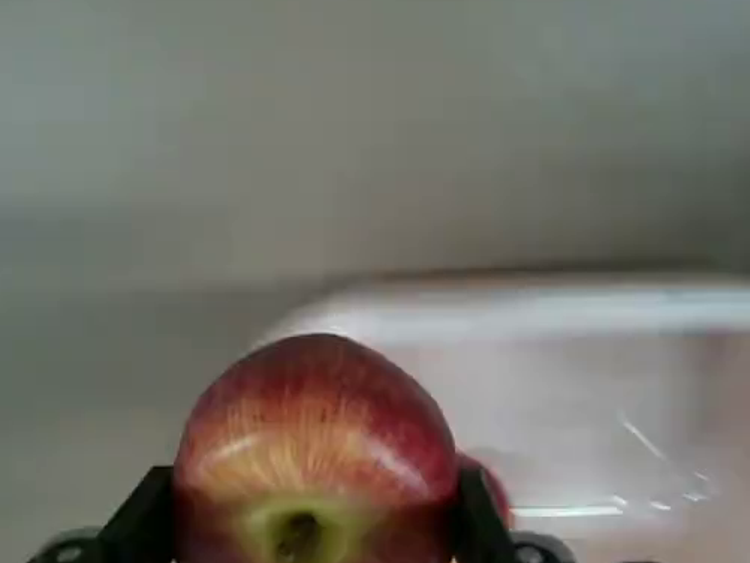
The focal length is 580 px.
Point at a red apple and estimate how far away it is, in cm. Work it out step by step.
Position in the image: (315, 467)
Endpoints: (175, 491), (455, 491)
Size in pixels = 455 - 175 = 280 px
Actual size ≈ 6.4 cm
Depth = focal length · actual size / size in pixels = 580 · 6.4 / 280 = 13.3 cm
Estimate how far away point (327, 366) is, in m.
0.134
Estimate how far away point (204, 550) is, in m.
0.128
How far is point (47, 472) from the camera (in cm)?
41.7
